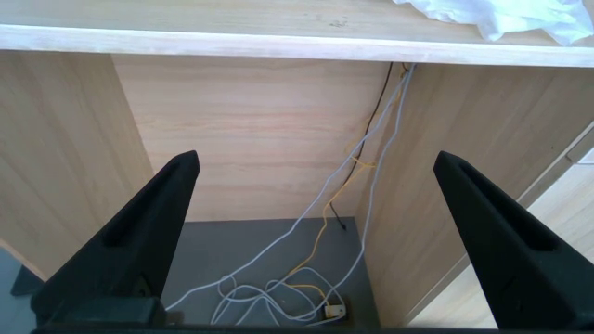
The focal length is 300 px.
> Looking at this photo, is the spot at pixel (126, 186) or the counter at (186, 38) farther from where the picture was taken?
spot at pixel (126, 186)
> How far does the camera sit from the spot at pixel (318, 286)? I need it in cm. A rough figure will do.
105
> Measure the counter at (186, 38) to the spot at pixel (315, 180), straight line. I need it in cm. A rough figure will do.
82
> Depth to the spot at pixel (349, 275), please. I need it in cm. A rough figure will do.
107
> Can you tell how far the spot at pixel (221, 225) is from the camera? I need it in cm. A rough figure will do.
115
